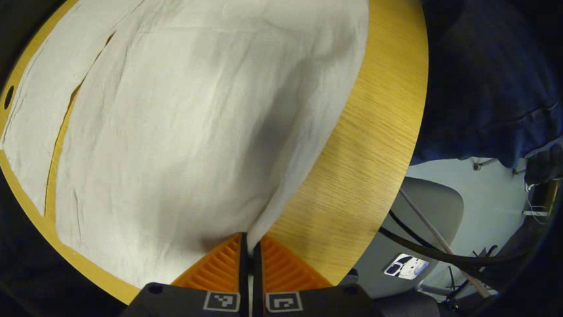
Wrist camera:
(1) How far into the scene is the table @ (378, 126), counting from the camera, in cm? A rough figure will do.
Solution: 15 cm
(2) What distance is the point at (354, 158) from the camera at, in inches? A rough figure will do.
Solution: 6 in
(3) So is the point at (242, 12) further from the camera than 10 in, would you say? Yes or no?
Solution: no
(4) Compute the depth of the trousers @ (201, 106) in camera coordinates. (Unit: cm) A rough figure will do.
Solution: 14 cm
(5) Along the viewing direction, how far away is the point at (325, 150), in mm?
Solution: 146 mm
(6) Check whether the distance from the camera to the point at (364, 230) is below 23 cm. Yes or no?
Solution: yes
